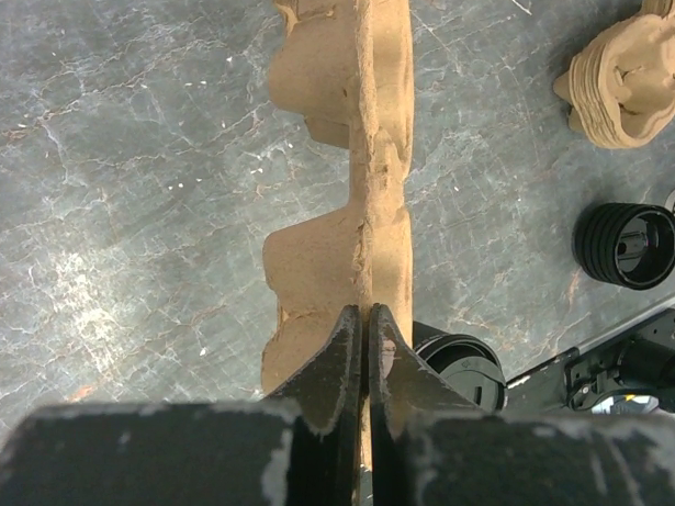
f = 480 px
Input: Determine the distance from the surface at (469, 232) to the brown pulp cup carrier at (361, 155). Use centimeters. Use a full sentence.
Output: distance from the surface at (469, 232) to the brown pulp cup carrier at (361, 155) is roughly 32.9 cm
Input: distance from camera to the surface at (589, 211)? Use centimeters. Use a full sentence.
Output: The distance from the camera to the surface at (589, 211) is 51.7 cm.
